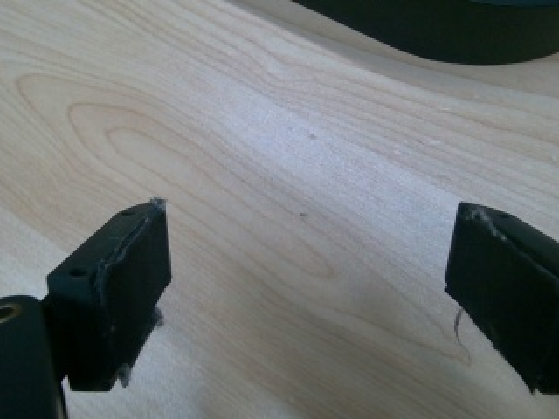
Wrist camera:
Please report the distance between the lens and the spot at (255,332).
12.6 centimeters
The spot at (432,269) is how far from the camera?
13.0 centimeters
Is it the spot at (226,344) or the spot at (11,56) that's closer to the camera?
The spot at (226,344)
Can you tell how far the spot at (222,147) is from the camera?
14.7 centimeters
Please tell me the depth of the spot at (248,103) as seen from the camera.
15.3 centimeters
